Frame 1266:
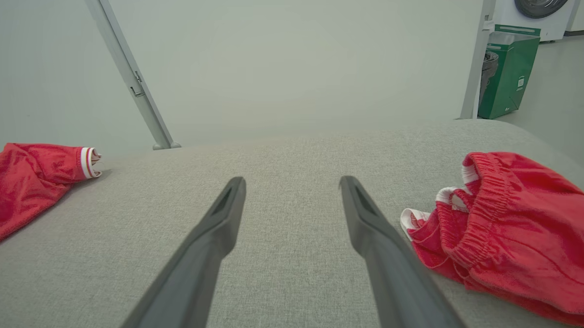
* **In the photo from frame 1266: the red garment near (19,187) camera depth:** 343 millimeters
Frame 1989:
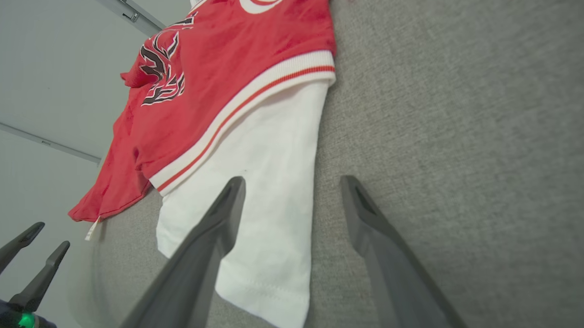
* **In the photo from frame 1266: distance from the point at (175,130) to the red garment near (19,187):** 484 millimeters
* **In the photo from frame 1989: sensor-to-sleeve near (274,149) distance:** 123 millimeters
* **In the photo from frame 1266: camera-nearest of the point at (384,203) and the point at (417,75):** The point at (384,203)
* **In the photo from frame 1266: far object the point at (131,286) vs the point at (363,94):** The point at (363,94)
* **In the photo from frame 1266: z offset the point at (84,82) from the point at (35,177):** 375 millimeters
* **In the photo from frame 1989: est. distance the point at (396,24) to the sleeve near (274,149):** 78 millimeters
